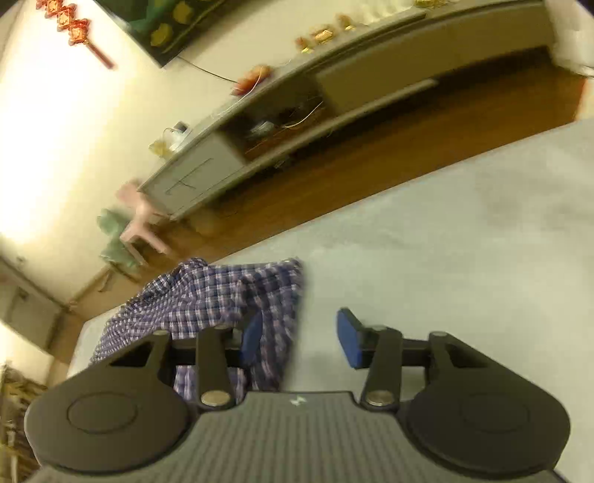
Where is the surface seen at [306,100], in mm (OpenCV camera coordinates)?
(44, -727, 1202)

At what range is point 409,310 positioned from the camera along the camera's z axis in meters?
0.16

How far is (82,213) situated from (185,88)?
162.3 centimetres

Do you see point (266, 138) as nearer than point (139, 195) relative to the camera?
Yes

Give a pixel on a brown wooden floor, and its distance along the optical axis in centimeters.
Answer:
[371, 160], 109.6 centimeters

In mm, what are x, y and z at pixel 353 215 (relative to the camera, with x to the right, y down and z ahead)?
(48, -30, 231)

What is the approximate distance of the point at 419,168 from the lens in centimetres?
92.8

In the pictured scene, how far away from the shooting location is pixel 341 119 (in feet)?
3.53

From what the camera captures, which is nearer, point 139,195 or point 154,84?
point 154,84

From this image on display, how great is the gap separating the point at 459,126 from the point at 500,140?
20.7cm

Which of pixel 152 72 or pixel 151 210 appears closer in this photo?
pixel 152 72

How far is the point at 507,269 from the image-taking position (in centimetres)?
13.1

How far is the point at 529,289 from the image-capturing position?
116 millimetres

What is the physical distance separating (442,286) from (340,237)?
97 millimetres

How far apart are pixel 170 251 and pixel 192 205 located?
487 mm

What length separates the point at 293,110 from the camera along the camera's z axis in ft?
4.04

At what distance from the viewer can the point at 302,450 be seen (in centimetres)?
4.4

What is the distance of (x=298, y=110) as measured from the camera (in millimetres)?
1213
